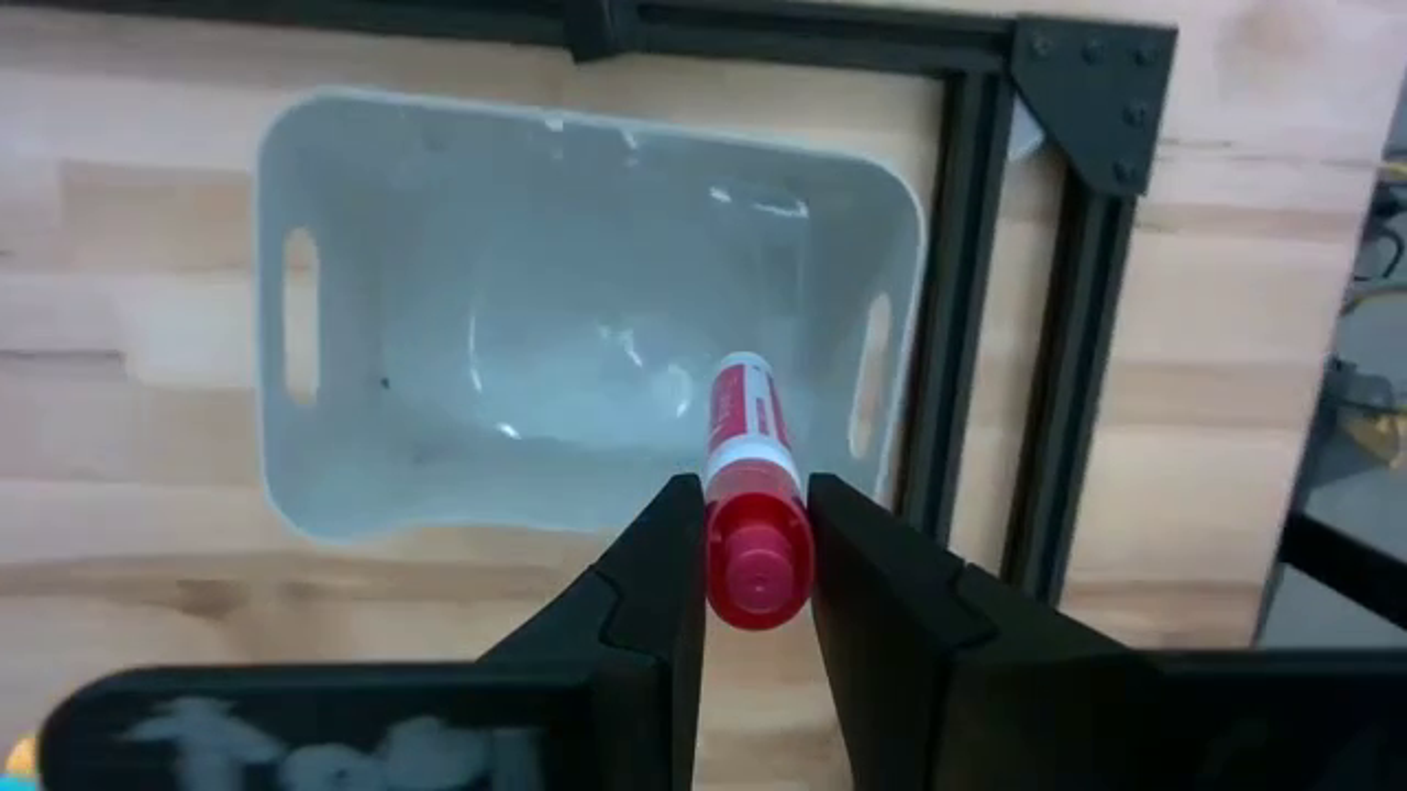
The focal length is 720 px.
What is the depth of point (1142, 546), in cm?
32.6
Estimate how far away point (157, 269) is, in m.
0.284
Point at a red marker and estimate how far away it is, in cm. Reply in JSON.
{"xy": [759, 526], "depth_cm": 9.6}
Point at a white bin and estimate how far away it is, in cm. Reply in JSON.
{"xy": [563, 251], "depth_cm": 29.0}
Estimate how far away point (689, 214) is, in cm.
28.7
